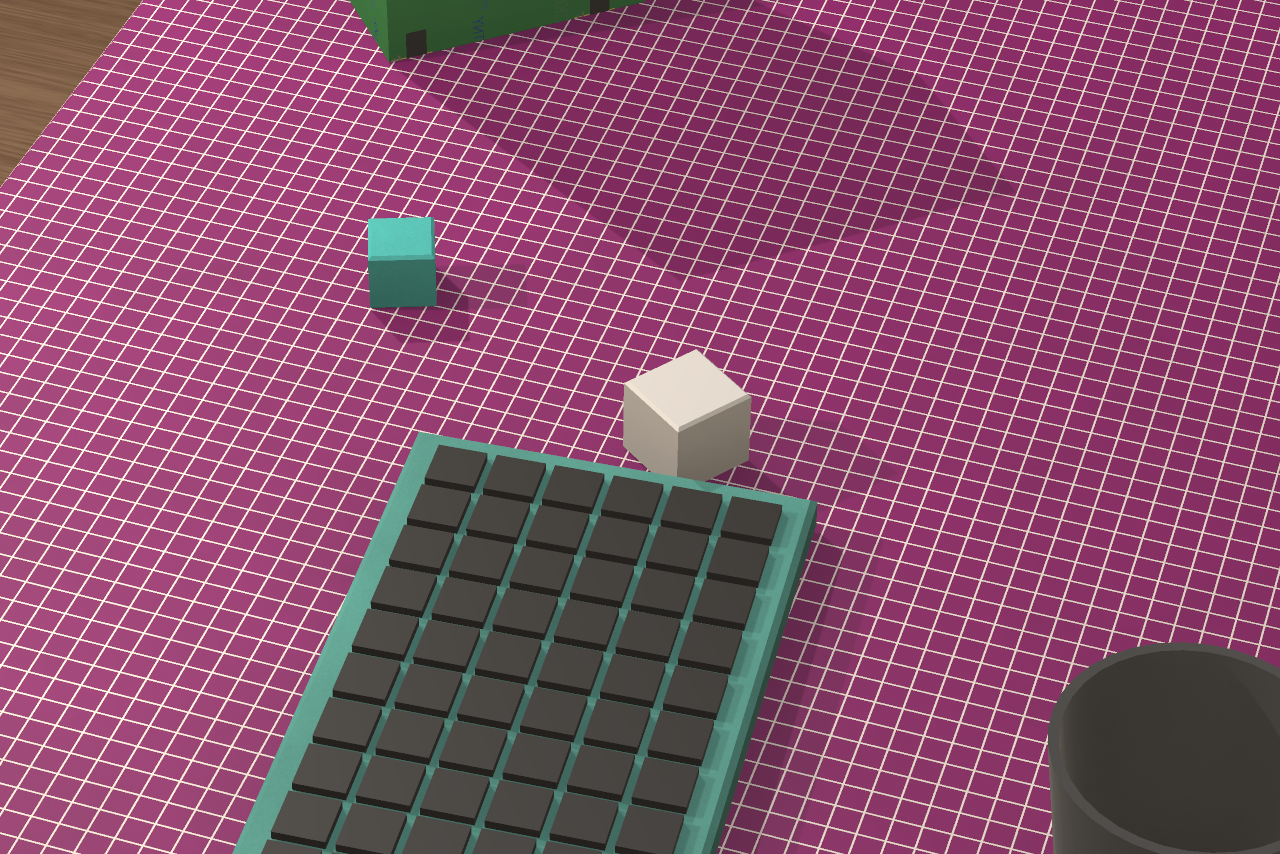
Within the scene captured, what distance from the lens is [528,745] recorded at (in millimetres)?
1003

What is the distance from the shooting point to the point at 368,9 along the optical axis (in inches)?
50.70

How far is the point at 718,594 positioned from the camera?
105.0cm

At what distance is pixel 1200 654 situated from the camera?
931 millimetres

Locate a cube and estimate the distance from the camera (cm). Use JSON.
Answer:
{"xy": [402, 262], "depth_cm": 116.2}

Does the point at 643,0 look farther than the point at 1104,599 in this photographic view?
Yes

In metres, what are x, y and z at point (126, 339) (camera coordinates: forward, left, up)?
(1.162, 0.171, 0.029)

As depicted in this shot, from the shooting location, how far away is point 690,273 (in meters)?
1.192

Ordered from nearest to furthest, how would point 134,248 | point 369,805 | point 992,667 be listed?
1. point 369,805
2. point 992,667
3. point 134,248

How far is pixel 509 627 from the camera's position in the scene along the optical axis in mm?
1039

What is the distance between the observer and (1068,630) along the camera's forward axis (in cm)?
106.5

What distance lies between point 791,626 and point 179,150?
317 mm

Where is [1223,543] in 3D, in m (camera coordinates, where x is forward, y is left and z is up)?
(1.095, -0.184, -0.037)

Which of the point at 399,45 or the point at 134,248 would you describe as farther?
the point at 399,45

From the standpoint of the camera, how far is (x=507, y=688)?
1.020 meters

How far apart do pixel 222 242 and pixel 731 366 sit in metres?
0.186

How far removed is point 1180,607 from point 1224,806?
0.128m

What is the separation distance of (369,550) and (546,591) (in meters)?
0.058
